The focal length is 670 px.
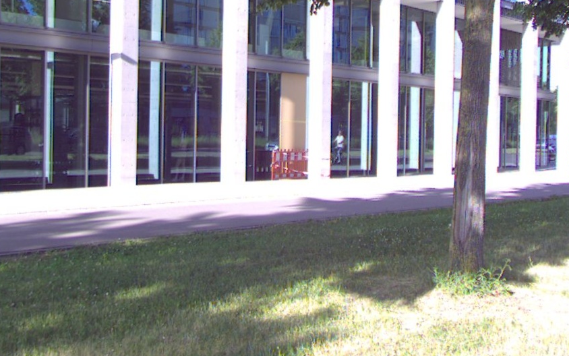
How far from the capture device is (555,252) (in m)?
8.84

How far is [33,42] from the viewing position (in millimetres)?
15934

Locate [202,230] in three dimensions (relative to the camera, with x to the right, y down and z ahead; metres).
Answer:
(-1.25, 0.77, 10.07)

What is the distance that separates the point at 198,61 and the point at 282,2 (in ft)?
38.0

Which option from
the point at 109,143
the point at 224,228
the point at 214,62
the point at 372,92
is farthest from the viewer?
the point at 372,92

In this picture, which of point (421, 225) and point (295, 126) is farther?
point (295, 126)

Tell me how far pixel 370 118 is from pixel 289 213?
1740 cm

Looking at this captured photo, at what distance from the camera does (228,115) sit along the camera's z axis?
1874 cm

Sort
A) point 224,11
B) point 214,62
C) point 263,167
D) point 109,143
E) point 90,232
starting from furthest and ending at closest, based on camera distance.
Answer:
point 263,167 > point 214,62 > point 224,11 > point 109,143 > point 90,232

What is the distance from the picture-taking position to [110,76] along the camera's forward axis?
1607cm

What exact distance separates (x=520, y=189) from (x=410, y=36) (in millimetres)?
10041

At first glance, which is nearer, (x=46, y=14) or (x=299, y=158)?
(x=46, y=14)

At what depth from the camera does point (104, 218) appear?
428 inches

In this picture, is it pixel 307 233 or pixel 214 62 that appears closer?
pixel 307 233

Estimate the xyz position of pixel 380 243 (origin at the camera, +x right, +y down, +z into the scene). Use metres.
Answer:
(1.23, 0.82, 9.06)

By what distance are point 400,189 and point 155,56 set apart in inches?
304

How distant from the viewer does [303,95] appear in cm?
2357

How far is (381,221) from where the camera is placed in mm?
11616

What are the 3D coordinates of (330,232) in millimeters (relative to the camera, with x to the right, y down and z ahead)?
(648, 762, 10060)

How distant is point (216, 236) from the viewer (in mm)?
9847

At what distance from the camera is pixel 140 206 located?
12316 mm

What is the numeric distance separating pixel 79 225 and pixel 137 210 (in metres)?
1.91

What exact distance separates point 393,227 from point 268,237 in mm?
2061
